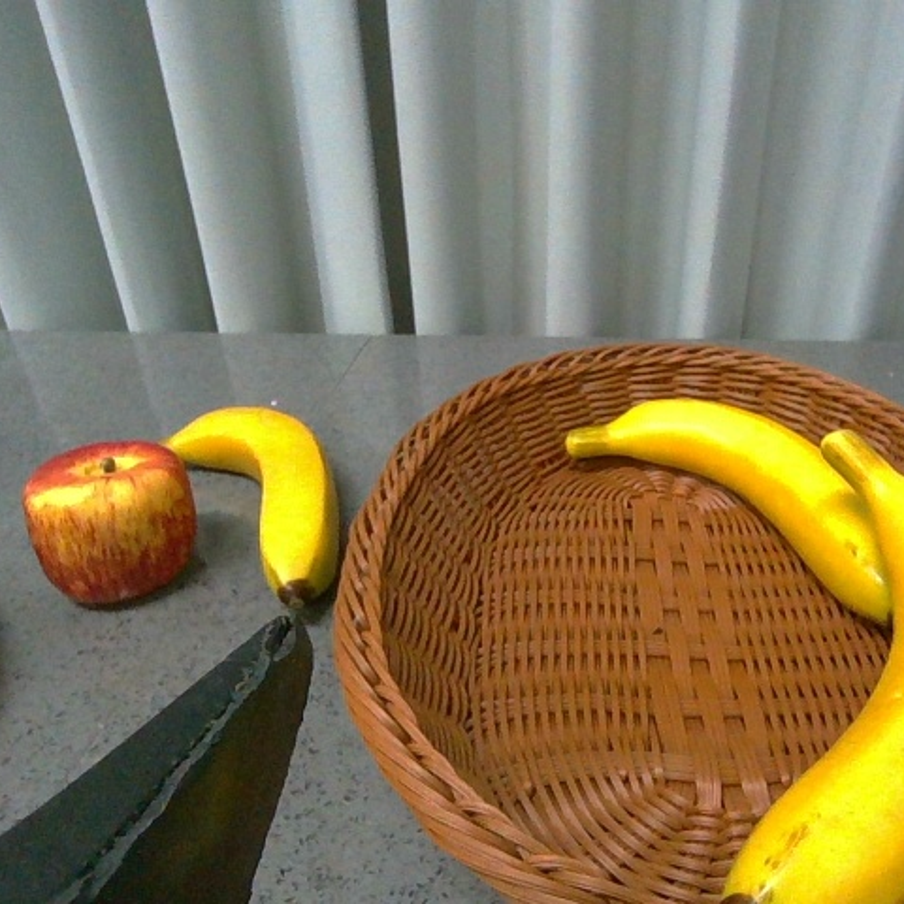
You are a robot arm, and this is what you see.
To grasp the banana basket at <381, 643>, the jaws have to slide left.
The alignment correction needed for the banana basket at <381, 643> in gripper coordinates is 5.5 cm to the left and 9.6 cm down.
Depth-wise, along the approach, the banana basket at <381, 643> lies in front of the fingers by 9.8 cm.
